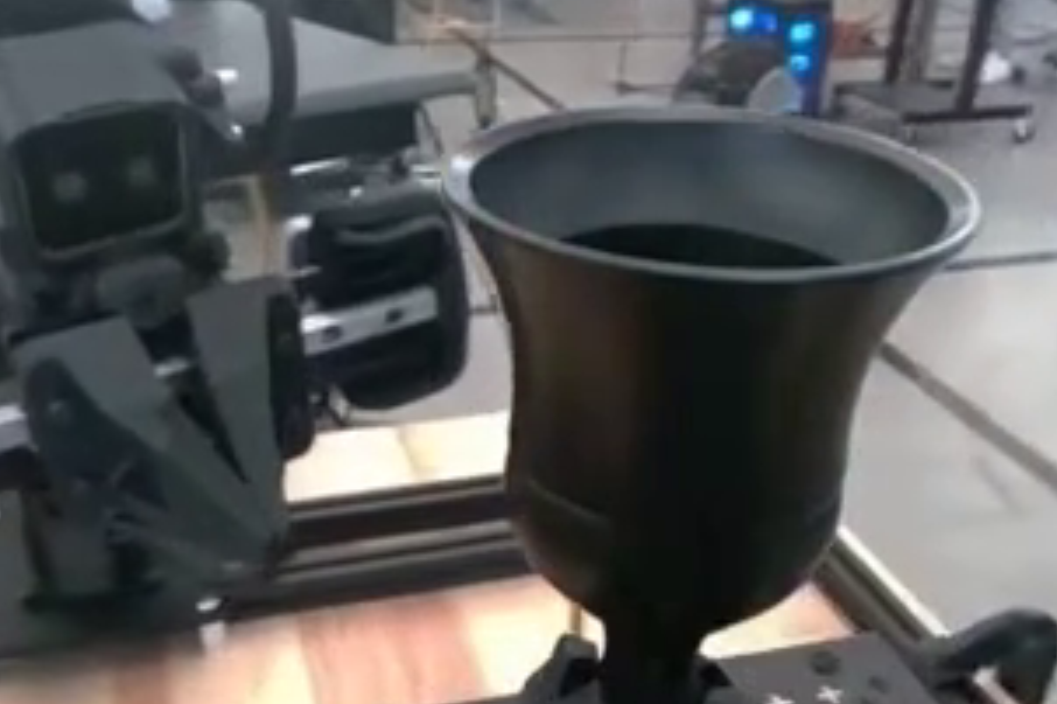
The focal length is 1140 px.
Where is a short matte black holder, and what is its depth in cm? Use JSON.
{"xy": [708, 330], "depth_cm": 7.7}
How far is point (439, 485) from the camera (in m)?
0.639
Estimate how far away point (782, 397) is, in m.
0.081
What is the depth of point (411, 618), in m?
0.563
